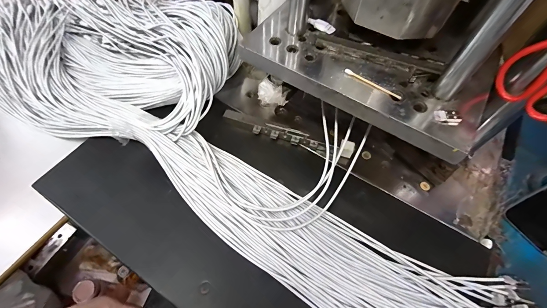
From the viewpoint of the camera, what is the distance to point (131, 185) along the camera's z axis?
1.529 ft

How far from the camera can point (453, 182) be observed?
15.67 inches

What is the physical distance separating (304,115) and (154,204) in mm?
305

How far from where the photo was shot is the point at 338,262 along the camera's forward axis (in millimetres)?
321

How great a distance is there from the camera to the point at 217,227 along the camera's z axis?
354 millimetres

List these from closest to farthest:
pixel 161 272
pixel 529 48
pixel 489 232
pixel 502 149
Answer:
pixel 529 48, pixel 489 232, pixel 502 149, pixel 161 272

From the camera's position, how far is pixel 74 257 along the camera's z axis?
0.96m

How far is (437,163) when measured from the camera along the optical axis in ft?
1.23

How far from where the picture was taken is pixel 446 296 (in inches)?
12.05

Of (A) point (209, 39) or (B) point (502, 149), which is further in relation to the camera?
(B) point (502, 149)

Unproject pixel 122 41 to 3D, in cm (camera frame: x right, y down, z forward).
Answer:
(-30.4, -22.6, 55.7)

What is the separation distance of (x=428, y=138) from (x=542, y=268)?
0.23 metres

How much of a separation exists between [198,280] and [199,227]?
0.09 metres

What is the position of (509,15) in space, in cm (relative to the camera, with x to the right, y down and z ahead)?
(19.1, -11.3, 22.5)

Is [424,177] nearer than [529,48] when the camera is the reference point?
No

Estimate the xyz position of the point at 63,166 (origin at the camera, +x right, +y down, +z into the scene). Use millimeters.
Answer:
(-304, 18, 402)

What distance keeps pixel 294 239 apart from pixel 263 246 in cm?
3.8

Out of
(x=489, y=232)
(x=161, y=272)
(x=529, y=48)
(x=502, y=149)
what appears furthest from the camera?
(x=161, y=272)

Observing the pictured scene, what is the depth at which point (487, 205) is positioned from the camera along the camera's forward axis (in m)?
0.38

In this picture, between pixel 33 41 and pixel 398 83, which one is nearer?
pixel 398 83

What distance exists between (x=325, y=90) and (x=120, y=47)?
45.8cm

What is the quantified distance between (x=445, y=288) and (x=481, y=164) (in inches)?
8.27

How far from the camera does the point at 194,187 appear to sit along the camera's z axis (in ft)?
1.19
